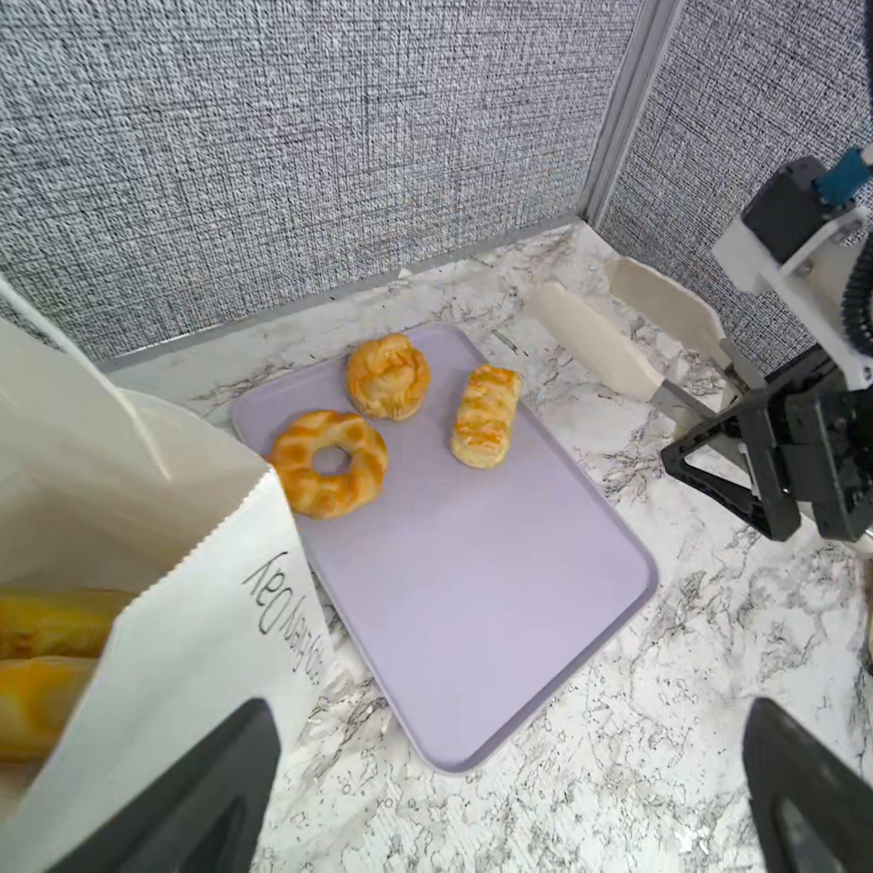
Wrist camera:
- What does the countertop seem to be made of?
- Marble or a marble-look surface
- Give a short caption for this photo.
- Robot workspace with pastries on a tray
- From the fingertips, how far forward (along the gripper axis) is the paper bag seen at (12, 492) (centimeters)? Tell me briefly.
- Around 19.7cm to go.
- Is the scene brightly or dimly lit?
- Brightly lit
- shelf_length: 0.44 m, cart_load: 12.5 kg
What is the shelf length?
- 0.44 m
